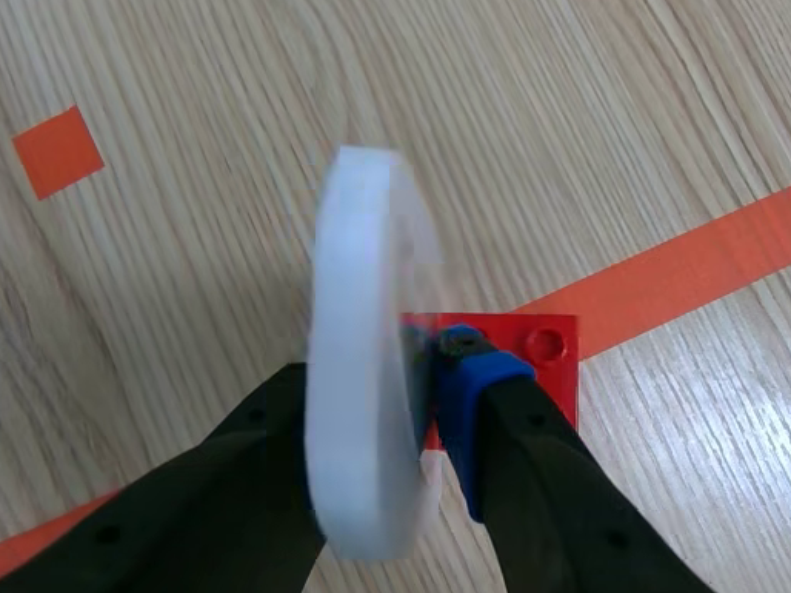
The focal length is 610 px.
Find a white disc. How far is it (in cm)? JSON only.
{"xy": [376, 261], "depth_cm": 8.0}
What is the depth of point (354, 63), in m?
0.172
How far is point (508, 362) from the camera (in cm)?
11.0
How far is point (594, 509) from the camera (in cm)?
7.3
